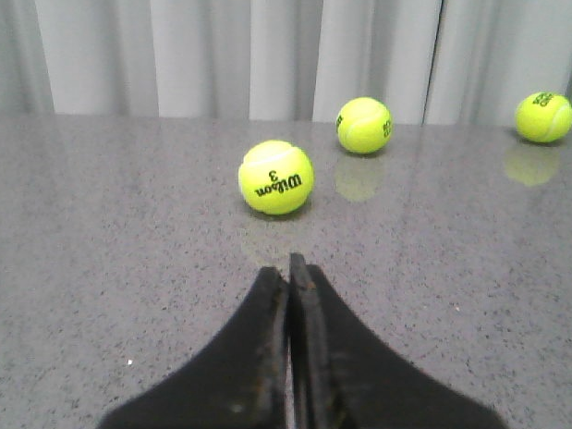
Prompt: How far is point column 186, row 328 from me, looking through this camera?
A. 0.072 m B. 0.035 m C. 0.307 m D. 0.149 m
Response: C. 0.307 m

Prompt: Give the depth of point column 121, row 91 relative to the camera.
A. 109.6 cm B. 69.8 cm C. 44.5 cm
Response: B. 69.8 cm

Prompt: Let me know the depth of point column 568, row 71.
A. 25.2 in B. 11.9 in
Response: A. 25.2 in

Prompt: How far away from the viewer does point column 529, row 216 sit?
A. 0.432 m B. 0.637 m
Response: A. 0.432 m

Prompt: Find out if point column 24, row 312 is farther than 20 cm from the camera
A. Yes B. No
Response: A. Yes

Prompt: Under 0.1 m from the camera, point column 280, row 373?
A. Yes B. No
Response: A. Yes

